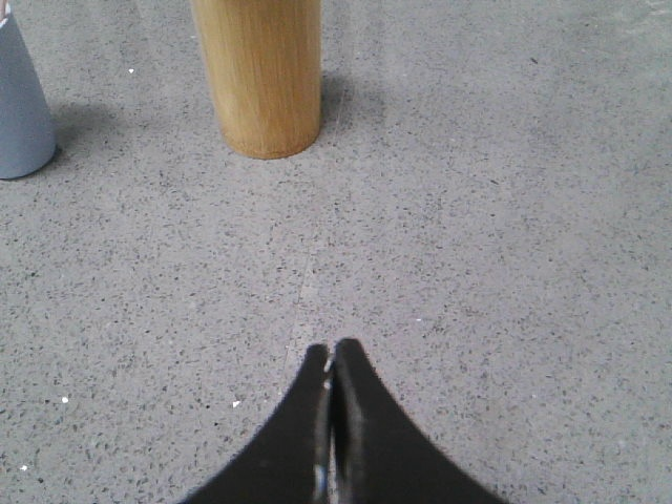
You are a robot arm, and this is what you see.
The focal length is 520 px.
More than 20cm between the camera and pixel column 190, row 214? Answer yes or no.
Yes
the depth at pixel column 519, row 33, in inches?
Roughly 20.3in.
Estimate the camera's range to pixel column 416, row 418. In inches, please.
10.4in or so.
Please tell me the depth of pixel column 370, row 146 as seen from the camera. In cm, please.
Somewhere near 40.2cm.
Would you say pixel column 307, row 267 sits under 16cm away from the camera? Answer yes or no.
No
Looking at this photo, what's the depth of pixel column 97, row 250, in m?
0.332m or so.
